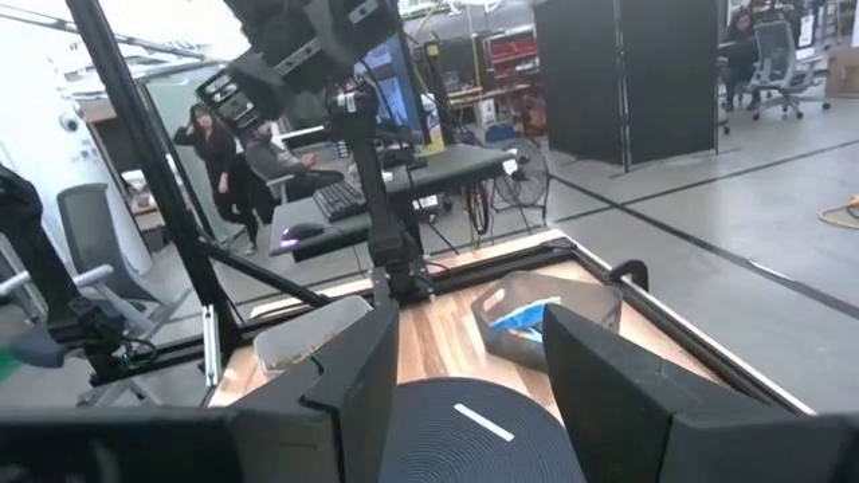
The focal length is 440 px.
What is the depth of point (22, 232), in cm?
70.8
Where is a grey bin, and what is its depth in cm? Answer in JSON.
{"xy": [305, 333], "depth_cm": 76.6}
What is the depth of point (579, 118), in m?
4.72
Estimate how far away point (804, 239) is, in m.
2.44
